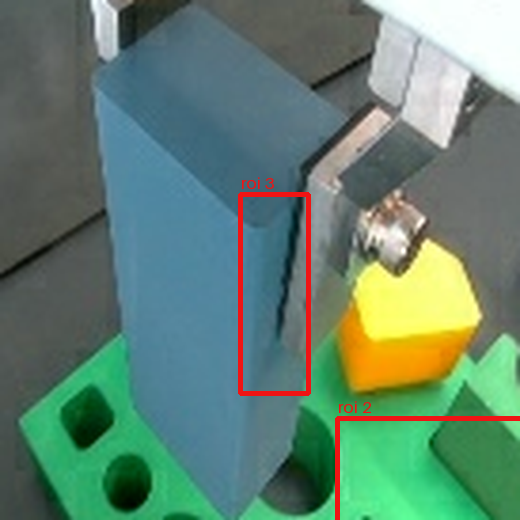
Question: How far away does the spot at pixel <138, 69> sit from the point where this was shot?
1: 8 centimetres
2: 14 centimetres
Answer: 2: 14 centimetres

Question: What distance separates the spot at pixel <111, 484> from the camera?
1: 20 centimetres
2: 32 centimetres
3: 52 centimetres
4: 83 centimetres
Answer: 2: 32 centimetres

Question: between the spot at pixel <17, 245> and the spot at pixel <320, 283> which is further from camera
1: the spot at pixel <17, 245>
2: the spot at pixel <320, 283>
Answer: 1: the spot at pixel <17, 245>

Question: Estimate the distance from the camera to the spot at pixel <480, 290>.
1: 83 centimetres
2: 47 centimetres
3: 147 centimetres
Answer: 2: 47 centimetres

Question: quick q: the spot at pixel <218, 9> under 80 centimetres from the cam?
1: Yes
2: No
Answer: 1: Yes

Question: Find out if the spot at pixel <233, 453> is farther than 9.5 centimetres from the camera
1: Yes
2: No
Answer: 1: Yes

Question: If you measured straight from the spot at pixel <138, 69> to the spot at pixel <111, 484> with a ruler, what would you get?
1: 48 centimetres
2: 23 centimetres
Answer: 2: 23 centimetres

